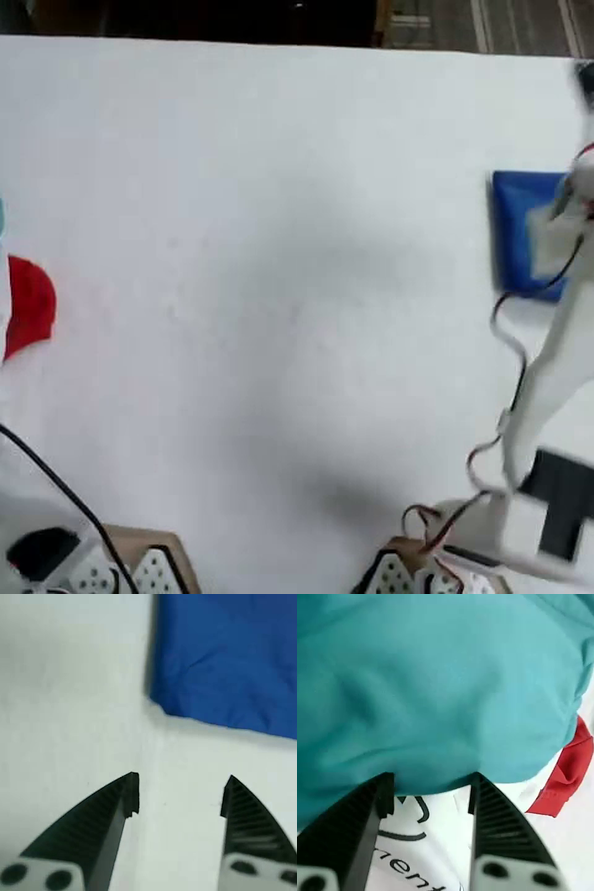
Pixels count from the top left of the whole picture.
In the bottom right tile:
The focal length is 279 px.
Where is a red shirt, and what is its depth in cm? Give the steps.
Pixel: (564, 773)
Endpoints: (544, 814), (589, 732)
Apparent span = sqrt((589 - 544)**2 + (814 - 732)**2) = 94 px
Actual span ~ 7.0 cm
Depth = focal length * actual span / apparent span = 279 * 7.0 / 94 = 20.8 cm
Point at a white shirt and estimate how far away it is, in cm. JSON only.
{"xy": [426, 841], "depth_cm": 16.0}
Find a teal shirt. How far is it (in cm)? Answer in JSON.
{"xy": [394, 687], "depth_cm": 14.2}
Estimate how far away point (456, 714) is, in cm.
14.0
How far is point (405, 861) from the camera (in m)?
0.165
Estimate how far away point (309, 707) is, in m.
0.148
